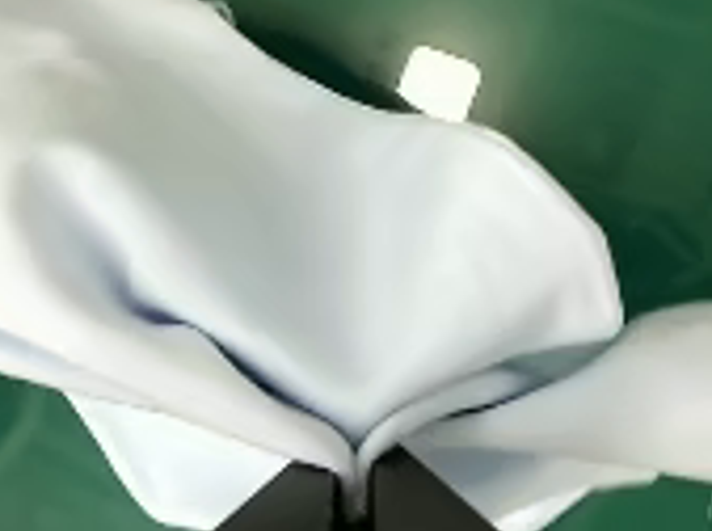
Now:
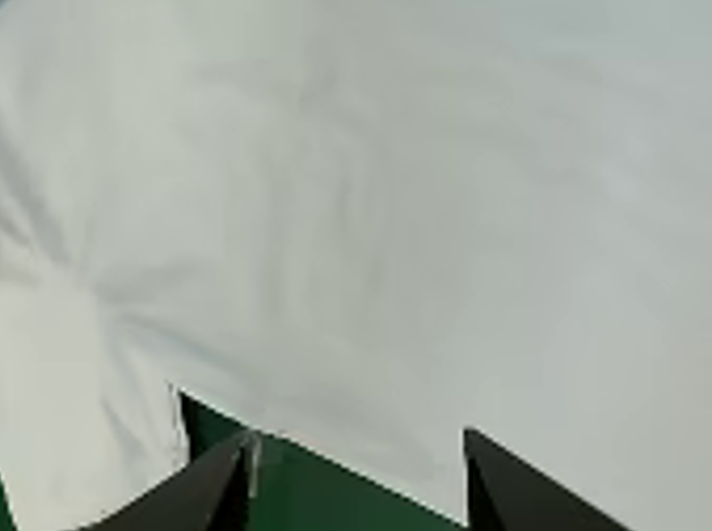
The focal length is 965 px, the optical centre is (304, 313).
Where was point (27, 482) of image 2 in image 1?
out of view
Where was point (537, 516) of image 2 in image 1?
on the gripper
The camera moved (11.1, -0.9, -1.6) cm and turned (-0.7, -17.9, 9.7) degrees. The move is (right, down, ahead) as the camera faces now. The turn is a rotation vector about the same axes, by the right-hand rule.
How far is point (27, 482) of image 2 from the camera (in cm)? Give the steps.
Same point in image 1: out of view, so can't triangulate
Depth by eye ≈ 56.4 cm
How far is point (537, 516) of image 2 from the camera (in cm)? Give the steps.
Same point in image 1: it moves with the camera, so can't triangulate
Depth by eye ≈ 12.7 cm
